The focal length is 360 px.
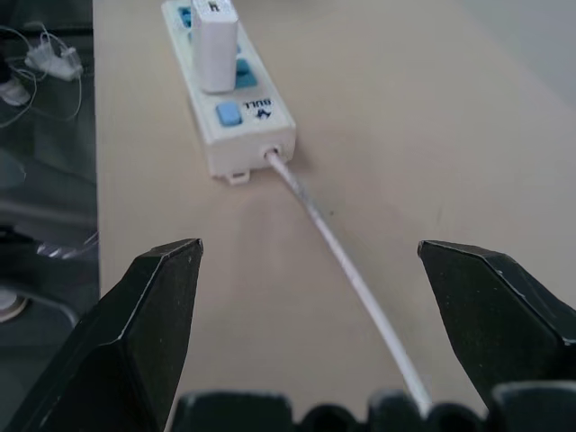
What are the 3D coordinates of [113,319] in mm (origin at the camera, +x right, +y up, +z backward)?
(-29, -18, -60)

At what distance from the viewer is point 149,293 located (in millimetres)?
66

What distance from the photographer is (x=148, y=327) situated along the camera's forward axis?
6.4 cm

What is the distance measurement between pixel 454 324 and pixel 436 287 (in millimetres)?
12

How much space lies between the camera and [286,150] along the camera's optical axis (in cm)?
22.9

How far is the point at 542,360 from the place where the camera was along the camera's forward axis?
6.0 centimetres

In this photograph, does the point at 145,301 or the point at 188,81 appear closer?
the point at 145,301

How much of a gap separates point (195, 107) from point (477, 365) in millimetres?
199

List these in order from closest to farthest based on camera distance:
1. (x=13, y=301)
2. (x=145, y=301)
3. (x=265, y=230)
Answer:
(x=145, y=301) → (x=265, y=230) → (x=13, y=301)

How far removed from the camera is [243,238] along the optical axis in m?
0.212

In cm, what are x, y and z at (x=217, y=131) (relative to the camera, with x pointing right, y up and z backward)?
(-3.8, 4.9, -20.7)

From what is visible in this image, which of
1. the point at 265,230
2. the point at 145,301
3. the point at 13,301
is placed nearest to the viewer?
the point at 145,301

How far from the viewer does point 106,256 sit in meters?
0.197

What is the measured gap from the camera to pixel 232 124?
209 mm

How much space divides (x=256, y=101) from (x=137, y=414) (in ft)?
0.643

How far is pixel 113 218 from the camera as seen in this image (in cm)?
21.2

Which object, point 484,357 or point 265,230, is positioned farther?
point 265,230

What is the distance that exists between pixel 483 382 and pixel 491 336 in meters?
0.011

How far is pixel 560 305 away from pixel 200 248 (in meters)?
0.087

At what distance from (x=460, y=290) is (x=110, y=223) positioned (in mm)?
192

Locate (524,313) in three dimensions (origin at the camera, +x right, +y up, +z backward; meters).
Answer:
(0.044, -0.018, -0.063)

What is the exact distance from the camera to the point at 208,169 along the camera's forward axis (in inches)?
9.52

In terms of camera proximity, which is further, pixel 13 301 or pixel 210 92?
pixel 13 301
